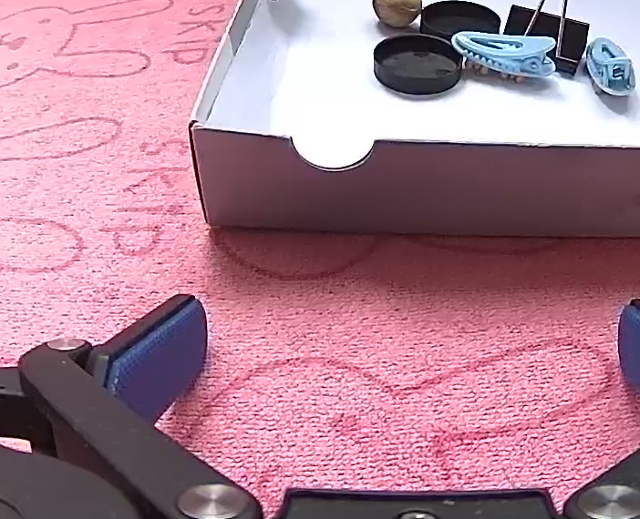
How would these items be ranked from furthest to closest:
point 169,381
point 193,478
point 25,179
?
1. point 25,179
2. point 169,381
3. point 193,478

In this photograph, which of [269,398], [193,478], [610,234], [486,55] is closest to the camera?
[193,478]

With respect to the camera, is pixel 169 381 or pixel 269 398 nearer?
pixel 169 381

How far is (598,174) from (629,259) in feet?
0.10

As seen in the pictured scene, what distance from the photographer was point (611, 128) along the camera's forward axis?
0.22 metres

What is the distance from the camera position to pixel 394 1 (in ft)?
0.84

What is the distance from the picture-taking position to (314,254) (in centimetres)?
18.7

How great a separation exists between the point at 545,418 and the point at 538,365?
0.049 ft

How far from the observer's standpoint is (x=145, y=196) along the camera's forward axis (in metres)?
0.21

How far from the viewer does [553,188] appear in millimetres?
170

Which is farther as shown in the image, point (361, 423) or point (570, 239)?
point (570, 239)

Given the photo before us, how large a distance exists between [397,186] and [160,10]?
187 mm

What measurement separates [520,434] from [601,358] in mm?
31

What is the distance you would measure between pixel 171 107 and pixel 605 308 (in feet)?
0.54

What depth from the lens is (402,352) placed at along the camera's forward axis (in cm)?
16.3

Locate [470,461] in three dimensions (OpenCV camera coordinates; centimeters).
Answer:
(3.1, 4.5, 14.2)

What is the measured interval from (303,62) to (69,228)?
0.11m

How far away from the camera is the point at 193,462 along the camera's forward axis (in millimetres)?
74

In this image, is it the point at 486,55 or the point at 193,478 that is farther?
the point at 486,55

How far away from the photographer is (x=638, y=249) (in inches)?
7.10

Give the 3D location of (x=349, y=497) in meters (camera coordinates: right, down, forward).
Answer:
(0.002, 0.025, 0.067)

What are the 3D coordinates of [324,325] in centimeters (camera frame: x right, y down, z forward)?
(0.1, 1.7, 17.1)

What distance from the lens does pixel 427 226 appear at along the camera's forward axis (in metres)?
0.19
